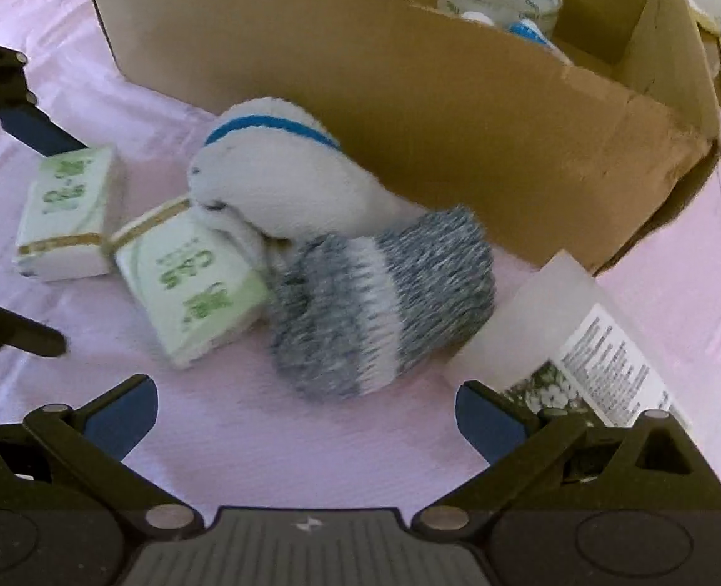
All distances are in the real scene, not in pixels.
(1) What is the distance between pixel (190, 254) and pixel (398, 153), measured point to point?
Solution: 3.6 inches
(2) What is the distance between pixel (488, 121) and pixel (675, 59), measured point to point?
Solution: 4.6 inches
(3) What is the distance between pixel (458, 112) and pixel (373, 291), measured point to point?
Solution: 2.7 inches
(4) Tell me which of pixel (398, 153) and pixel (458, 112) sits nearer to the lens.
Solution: pixel (458, 112)
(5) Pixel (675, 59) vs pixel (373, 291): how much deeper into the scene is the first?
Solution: 1.1 inches
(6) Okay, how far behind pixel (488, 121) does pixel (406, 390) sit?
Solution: 1.2 inches
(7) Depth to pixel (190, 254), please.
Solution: 6.6 inches
